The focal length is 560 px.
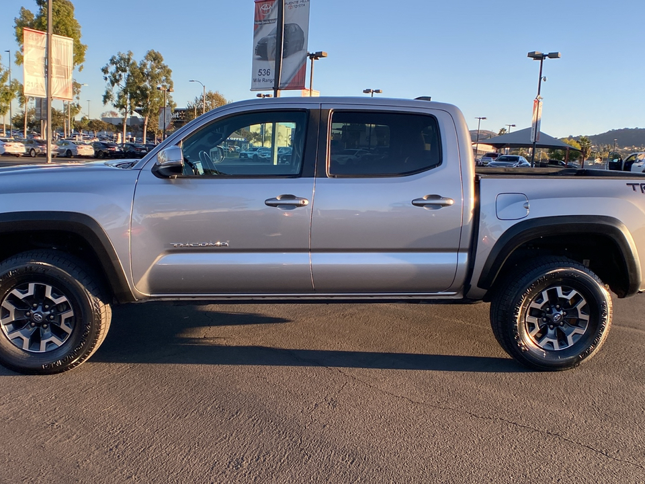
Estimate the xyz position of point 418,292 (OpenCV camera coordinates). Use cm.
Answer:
(71, 37, 421)

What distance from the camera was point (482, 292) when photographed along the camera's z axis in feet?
14.0

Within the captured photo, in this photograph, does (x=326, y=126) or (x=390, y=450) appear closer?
(x=390, y=450)

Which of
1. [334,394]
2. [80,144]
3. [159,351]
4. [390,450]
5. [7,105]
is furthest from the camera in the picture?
[7,105]

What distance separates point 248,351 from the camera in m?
4.46

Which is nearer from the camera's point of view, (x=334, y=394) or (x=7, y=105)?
(x=334, y=394)

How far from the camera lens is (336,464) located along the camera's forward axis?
9.63ft

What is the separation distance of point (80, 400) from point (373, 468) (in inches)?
76.5

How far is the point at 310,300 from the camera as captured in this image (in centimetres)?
419

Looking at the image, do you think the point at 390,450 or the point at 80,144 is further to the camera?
the point at 80,144

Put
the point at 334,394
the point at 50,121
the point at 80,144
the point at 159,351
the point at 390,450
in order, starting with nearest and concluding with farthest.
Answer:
the point at 390,450, the point at 334,394, the point at 159,351, the point at 50,121, the point at 80,144

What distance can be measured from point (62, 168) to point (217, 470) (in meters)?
2.54

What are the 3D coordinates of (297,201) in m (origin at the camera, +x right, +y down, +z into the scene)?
(-0.17, -0.28, 3.94)

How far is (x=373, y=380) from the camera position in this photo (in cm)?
397

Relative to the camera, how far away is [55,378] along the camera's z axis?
392 cm

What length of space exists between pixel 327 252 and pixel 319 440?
4.44 feet

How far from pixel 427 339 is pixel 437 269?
3.26ft

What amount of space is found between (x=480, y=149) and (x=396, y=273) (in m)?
41.5

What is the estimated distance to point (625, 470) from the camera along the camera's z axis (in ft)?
9.64

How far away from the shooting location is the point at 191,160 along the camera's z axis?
13.5 feet

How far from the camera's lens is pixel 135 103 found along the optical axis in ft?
183

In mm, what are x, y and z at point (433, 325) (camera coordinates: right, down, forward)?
(1029, 775, 5222)

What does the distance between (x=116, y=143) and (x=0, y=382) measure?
52521mm
